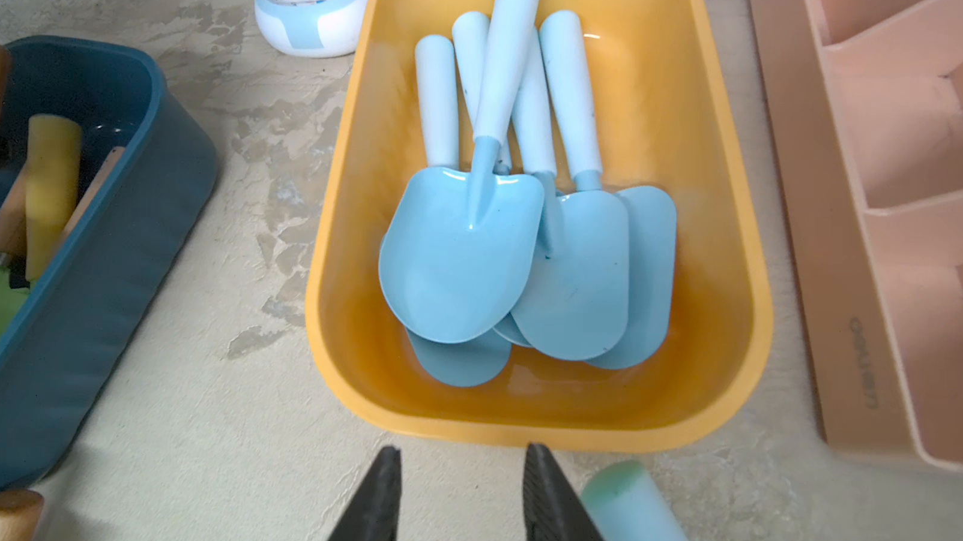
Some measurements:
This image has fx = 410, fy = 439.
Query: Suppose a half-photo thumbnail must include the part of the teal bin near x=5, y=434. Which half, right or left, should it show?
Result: left
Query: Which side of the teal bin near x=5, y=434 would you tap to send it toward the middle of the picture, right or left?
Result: left
